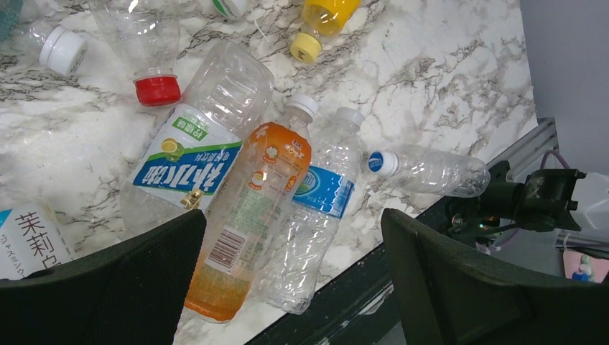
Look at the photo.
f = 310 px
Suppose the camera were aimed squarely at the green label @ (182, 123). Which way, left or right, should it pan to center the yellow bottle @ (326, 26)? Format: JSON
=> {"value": "right"}
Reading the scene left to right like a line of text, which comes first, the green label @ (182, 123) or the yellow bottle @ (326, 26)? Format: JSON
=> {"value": "the green label"}
